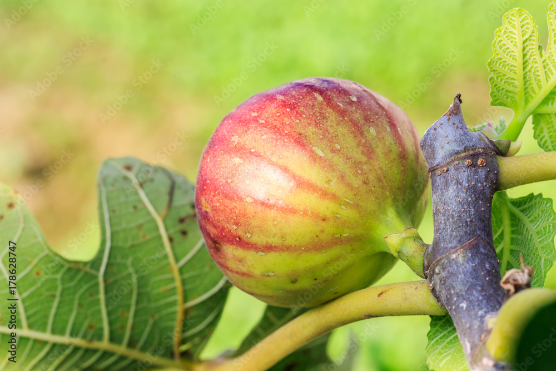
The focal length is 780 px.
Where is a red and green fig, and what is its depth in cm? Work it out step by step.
Pixel: (310, 189)
Opposite edges: (222, 270), (400, 109)
Span in pixels = √((400 - 222)² + (270 - 109)²) = 240 px
Actual span ≈ 4.7 cm
Distance from the camera = focal length × actual span / span in pixels = 780 × 4.7 / 240 = 15.3 cm
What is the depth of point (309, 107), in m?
0.15
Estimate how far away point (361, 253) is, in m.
0.15
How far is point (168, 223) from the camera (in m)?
0.19
